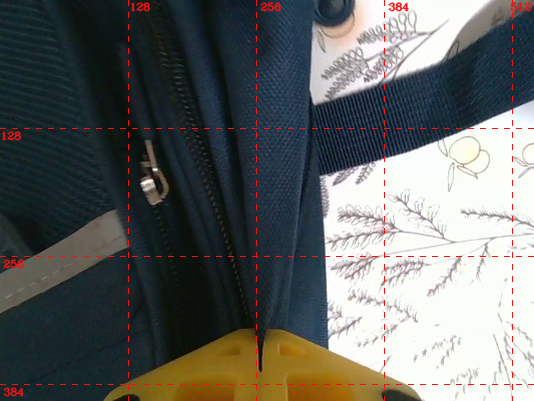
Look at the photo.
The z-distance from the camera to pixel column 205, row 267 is 11.0 centimeters.
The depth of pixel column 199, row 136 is 10.3 centimeters.
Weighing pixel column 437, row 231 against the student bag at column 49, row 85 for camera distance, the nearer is the student bag at column 49, row 85.
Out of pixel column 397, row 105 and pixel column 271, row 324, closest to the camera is pixel column 271, row 324.
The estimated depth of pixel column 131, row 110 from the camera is 11.1 centimeters.
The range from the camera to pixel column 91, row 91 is 11.1 centimeters.
